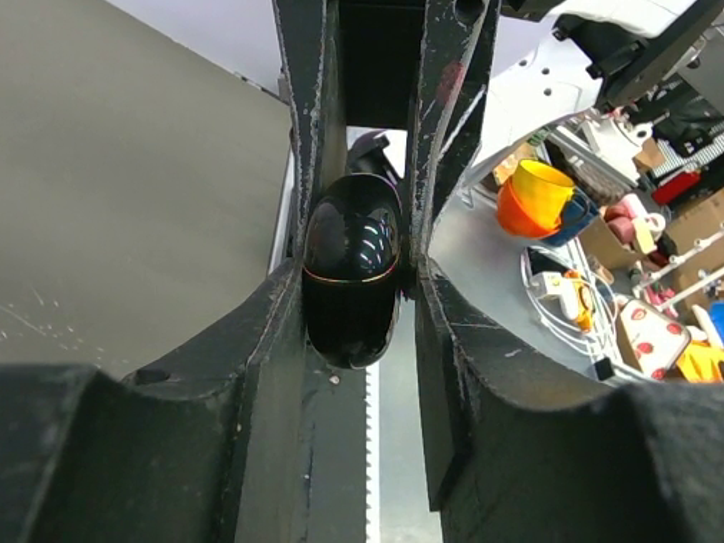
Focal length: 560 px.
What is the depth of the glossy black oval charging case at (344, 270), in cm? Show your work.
Real span ≈ 2.2 cm
Endpoints: (304, 269), (398, 272)
Span in the image = √((398 - 304)² + (272 - 269)²) = 94 px
Depth = focal length × real span / span in the image = 560 × 2.2 / 94 = 13.1 cm
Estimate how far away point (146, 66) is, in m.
0.620
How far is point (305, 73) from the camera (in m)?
0.158
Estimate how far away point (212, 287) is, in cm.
49.3
